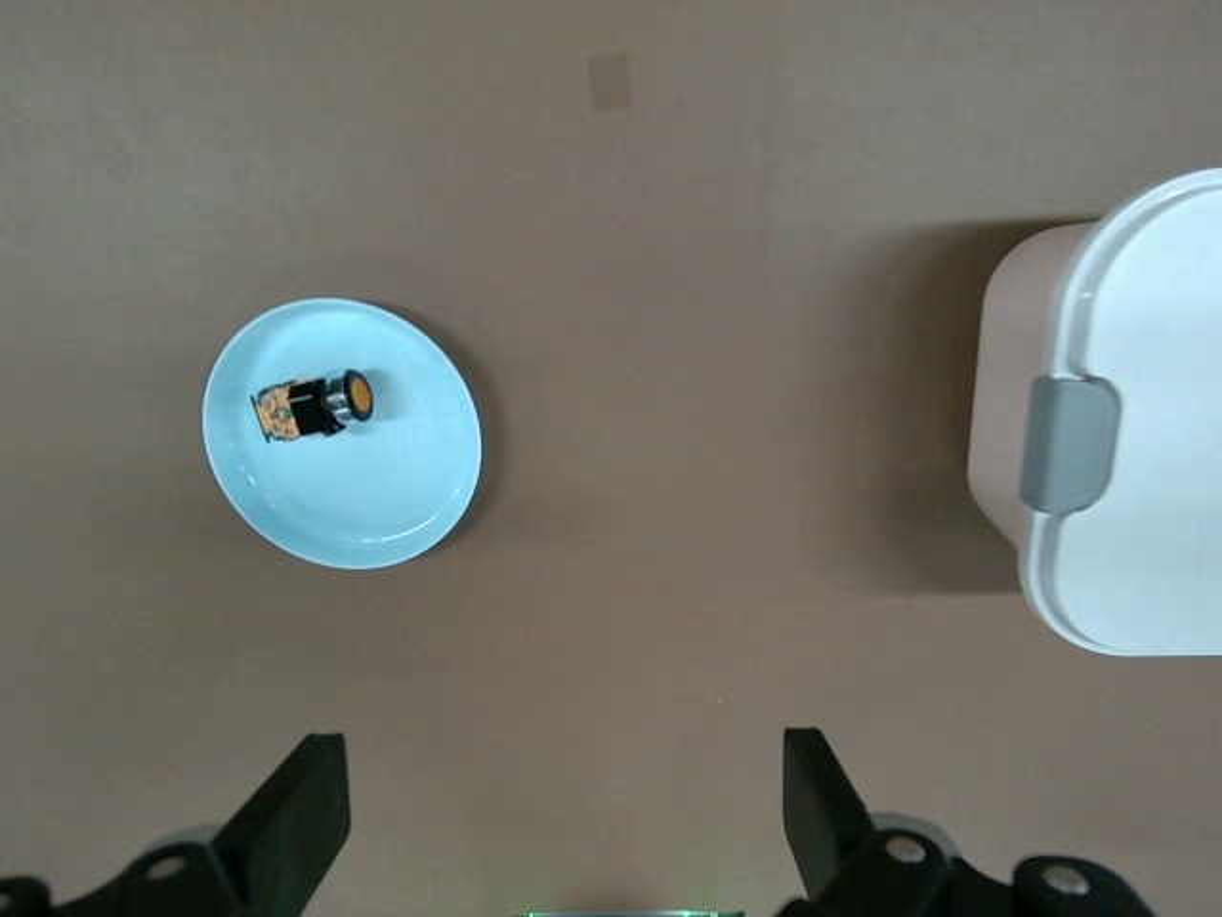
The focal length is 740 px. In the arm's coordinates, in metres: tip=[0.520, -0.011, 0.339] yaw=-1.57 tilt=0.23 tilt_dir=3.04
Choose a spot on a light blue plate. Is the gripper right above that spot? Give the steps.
Light blue plate: pixel (363, 497)
Spot straight below the gripper: (612, 397)
Error right in the picture ≈ -0.176 m
Error up in the picture ≈ -0.070 m
Picture right, in the arm's axes = (cos(yaw), sin(yaw)) = (cos(-1.57), sin(-1.57)) = (0.001, -1.000)
Picture up, in the arm's axes = (-sin(yaw), cos(yaw)) = (1.000, 0.001)
Move = error right × picture right + error up × picture up = -0.176 × (0.001, -1.000) + (-0.070) × (1.000, 0.001) = (-0.070, 0.176) m
Target = tip + move = (0.520, -0.011) + (-0.070, 0.176) = (0.450, 0.165) m
Distance to move = √((-0.070)² + 0.176²) = 0.189 m
Lined up (within 0.02 m)? 0.189 ≥ 0.02, so no
